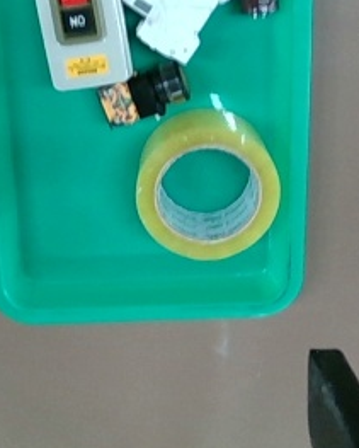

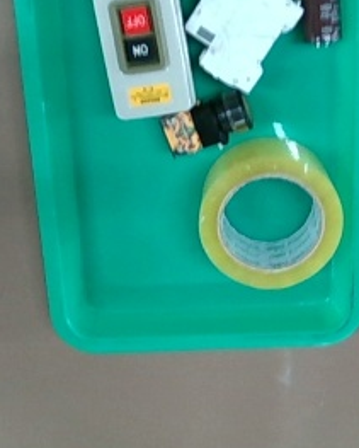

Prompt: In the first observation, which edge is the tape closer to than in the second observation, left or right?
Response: Left

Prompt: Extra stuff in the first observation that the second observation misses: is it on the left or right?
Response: Right

